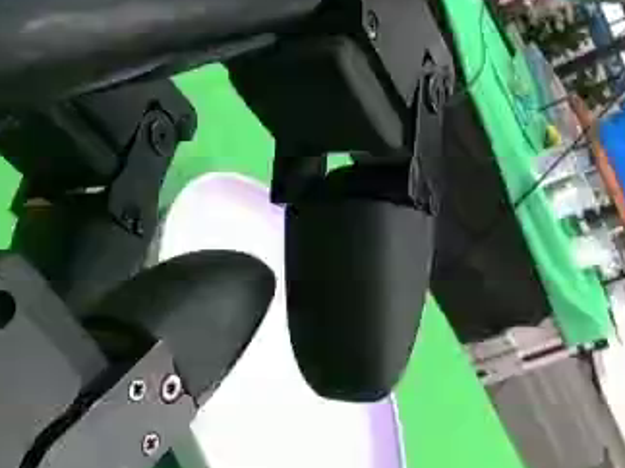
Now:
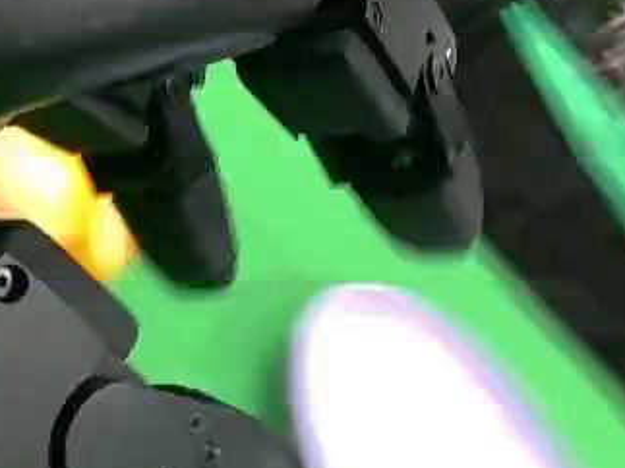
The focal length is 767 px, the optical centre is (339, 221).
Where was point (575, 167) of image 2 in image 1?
[462, 95]
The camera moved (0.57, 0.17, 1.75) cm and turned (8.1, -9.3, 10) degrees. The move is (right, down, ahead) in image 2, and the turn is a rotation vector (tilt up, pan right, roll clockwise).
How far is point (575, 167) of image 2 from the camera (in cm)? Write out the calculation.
Same point in image 1: (462, 95)
Lens distortion: small
With the camera's turn undone = (462, 95) rotated by (-8.1, 9.3, -10) degrees = (576, 171)
Parallax in y = 171 - 167 = 4 px, too small to triangulate
Estimated depth ≈ 96.5 cm
